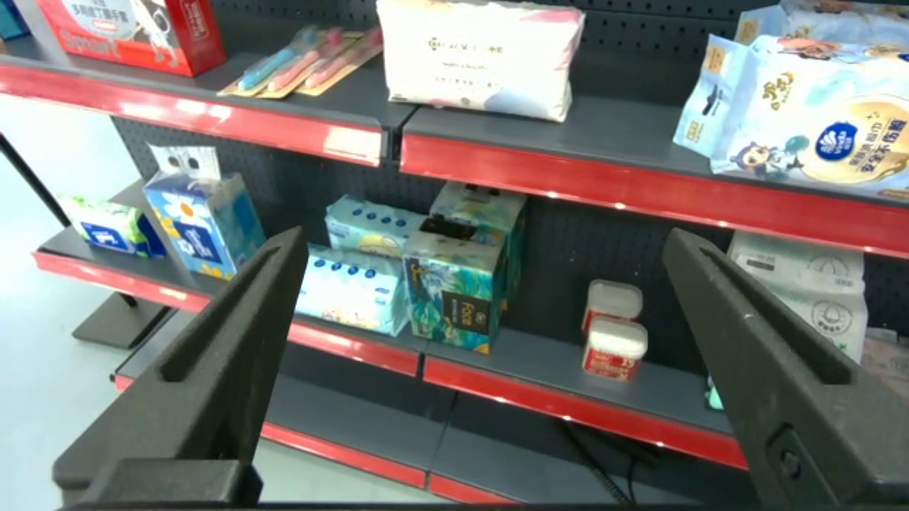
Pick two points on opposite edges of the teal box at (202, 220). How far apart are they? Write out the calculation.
Physical size ≈ 15.0 cm
Edges: (170, 238), (247, 196)
Size in the image = √((247 - 170)² + (238 - 196)²) = 88 px
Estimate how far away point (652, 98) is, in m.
0.534
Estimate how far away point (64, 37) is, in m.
0.612
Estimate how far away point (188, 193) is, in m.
0.715
